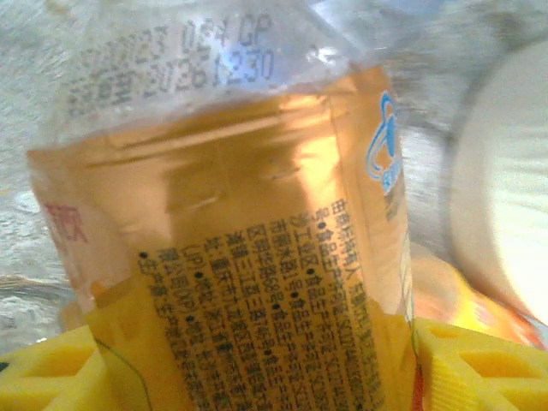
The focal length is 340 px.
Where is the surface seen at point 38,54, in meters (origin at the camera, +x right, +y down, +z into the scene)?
(-0.100, -0.063, 0.138)

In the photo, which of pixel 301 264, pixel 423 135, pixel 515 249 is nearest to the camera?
pixel 301 264

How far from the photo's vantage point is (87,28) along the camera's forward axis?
0.471ft

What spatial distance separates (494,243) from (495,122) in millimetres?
79

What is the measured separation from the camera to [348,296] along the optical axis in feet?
0.20

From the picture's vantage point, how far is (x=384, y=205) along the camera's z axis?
6.7cm

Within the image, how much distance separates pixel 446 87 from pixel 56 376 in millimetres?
258

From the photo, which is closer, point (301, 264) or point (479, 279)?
point (301, 264)

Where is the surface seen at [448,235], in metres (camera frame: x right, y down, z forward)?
(0.129, 0.023, 0.254)

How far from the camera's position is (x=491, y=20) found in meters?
0.24

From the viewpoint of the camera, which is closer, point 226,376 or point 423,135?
point 226,376

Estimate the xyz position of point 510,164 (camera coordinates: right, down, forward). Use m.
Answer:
(0.140, -0.025, 0.201)

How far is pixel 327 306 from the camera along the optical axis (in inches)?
2.41

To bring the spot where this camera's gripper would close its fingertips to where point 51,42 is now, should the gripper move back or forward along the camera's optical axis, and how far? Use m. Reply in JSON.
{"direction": "forward", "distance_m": 0.047}

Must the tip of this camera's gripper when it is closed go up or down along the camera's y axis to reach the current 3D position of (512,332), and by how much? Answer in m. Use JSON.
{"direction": "down", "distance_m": 0.046}

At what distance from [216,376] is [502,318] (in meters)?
0.22

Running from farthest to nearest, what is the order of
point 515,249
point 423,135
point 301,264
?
1. point 423,135
2. point 515,249
3. point 301,264

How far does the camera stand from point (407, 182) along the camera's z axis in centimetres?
23.1

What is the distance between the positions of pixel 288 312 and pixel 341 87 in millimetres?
41

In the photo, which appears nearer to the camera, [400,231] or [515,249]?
[400,231]

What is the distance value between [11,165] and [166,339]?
13.2cm

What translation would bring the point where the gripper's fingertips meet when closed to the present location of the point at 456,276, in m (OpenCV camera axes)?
(0.105, 0.007, 0.106)

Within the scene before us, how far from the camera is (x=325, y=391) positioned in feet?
0.21

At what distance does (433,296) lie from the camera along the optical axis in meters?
0.18

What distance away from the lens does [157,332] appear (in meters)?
0.06

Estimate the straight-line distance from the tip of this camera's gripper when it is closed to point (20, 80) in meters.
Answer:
0.15
